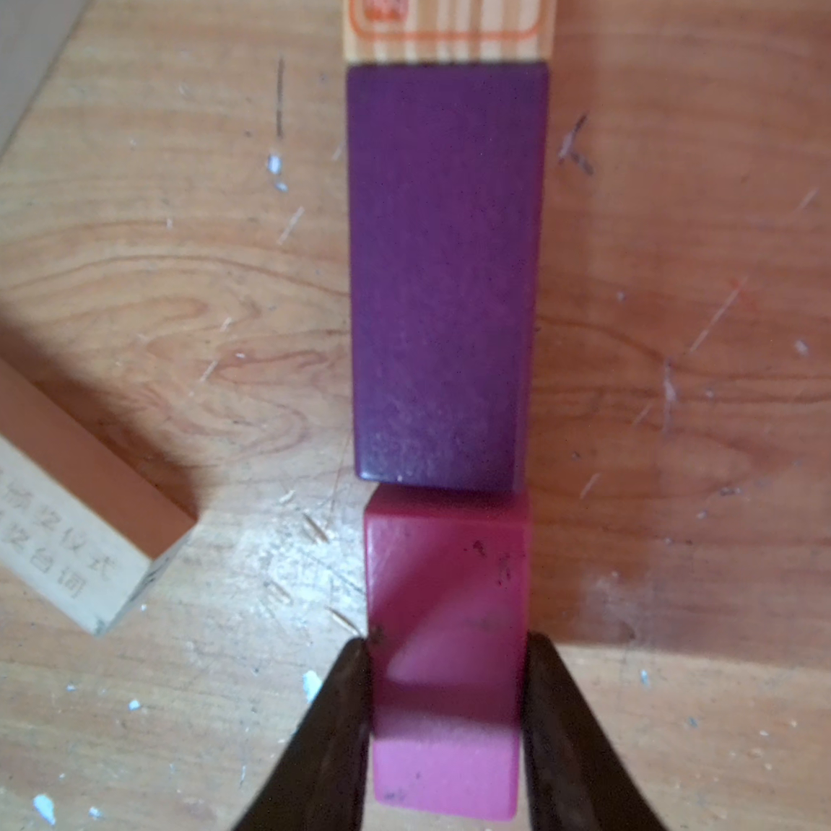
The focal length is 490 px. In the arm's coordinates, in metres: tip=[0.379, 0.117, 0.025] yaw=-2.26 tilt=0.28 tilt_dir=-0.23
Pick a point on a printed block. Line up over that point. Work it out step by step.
Printed block: at (450, 17)
Spot straight below the gripper: (452, 663)
Gap right in the picture ≈ 0.000 m
Gap up in the picture ≈ 0.102 m
Picture right, in the arm's axes = (cos(yaw), sin(yaw)) = (cos(-2.26), sin(-2.26)) = (-0.636, -0.772)
Picture up, in the arm's axes = (-sin(yaw), cos(yaw)) = (0.772, -0.636)
Move = gap right × picture right + gap up × picture up = 0.000 × (-0.636, -0.772) + 0.102 × (0.772, -0.636) = (0.079, -0.065) m
Target = tip + move = (0.379, 0.117) + (0.079, -0.065) = (0.458, 0.052) m
Distance to move = √(0.079² + (-0.065)²) = 0.102 m
Lined up before the move (within 0.02 m)? 0.102 ≥ 0.02, so no
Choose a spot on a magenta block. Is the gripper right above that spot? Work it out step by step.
Magenta block: at (445, 564)
Spot straight below the gripper: (452, 663)
Gap right in the picture ≈ 0.000 m
Gap up in the picture ≈ 0.026 m
Picture right, in the arm's axes = (cos(yaw), sin(yaw)) = (cos(-2.26), sin(-2.26)) = (-0.636, -0.772)
Picture up, in the arm's axes = (-sin(yaw), cos(yaw)) = (0.772, -0.636)
Move = gap right × picture right + gap up × picture up = 0.000 × (-0.636, -0.772) + 0.026 × (0.772, -0.636) = (0.020, -0.017) m
Target = tip + move = (0.379, 0.117) + (0.020, -0.017) = (0.399, 0.100) m
Distance to move = √(0.020² + (-0.017)²) = 0.026 m
Lined up (within 0.02 m)? 0.026 ≥ 0.02, so no
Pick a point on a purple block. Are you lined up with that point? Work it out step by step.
Purple block: at (445, 266)
Spot straight below the gripper: (452, 663)
Gap right in the picture ≈ 0.000 m
Gap up in the picture ≈ 0.071 m
Picture right, in the arm's axes = (cos(yaw), sin(yaw)) = (cos(-2.26), sin(-2.26)) = (-0.636, -0.772)
Picture up, in the arm's axes = (-sin(yaw), cos(yaw)) = (0.772, -0.636)
Move = gap right × picture right + gap up × picture up = 0.000 × (-0.636, -0.772) + 0.071 × (0.772, -0.636) = (0.055, -0.045) m
Target = tip + move = (0.379, 0.117) + (0.055, -0.045) = (0.434, 0.072) m
Distance to move = √(0.055² + (-0.045)²) = 0.071 m
Lined up (within 0.02 m)? 0.071 ≥ 0.02, so no
